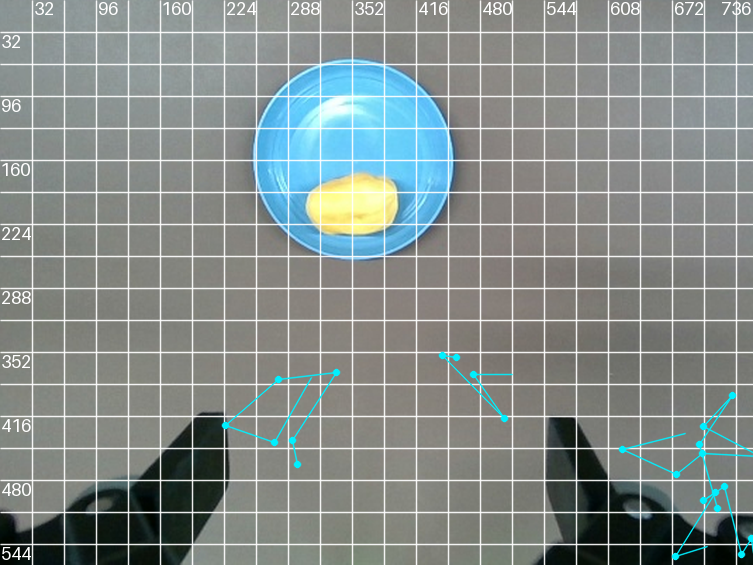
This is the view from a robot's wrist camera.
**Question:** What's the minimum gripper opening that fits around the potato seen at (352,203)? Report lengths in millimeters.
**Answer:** 60

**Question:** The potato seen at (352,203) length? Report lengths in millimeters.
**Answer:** 89

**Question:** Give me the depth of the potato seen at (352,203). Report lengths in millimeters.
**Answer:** 521

